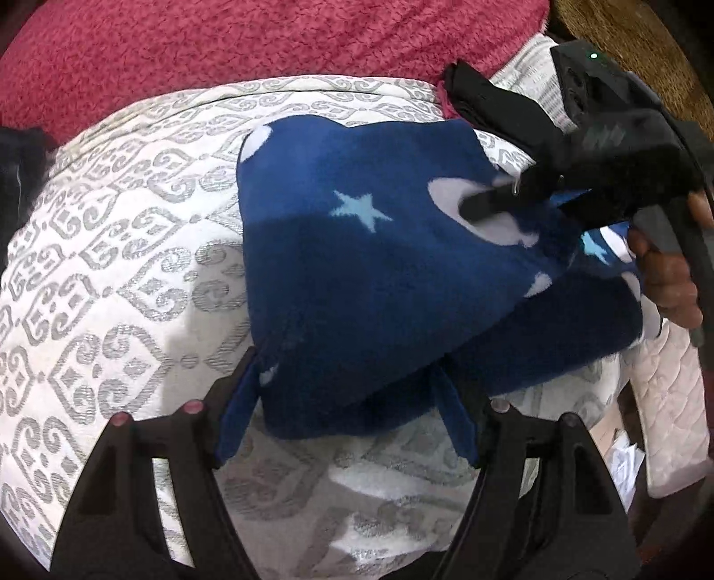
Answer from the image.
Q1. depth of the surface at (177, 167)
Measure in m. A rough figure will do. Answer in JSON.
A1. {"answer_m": 0.24}

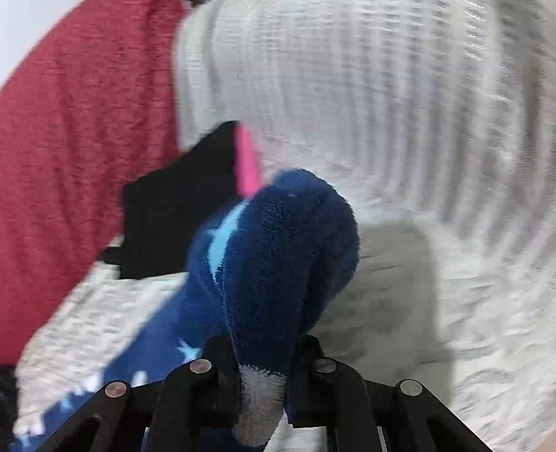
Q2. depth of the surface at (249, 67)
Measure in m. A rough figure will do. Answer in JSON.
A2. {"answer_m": 0.34}

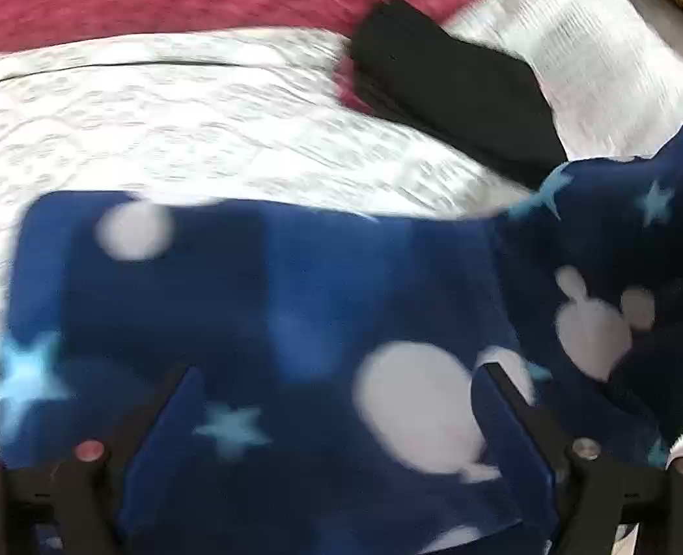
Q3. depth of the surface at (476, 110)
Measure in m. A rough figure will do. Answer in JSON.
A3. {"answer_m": 0.40}

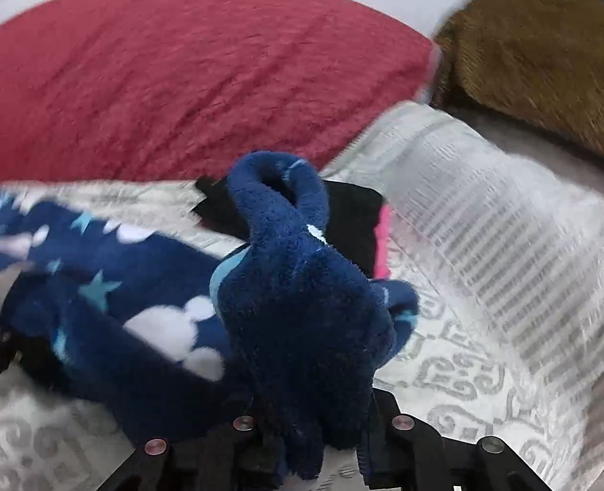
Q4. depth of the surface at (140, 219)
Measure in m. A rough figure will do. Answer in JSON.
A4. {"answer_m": 0.38}

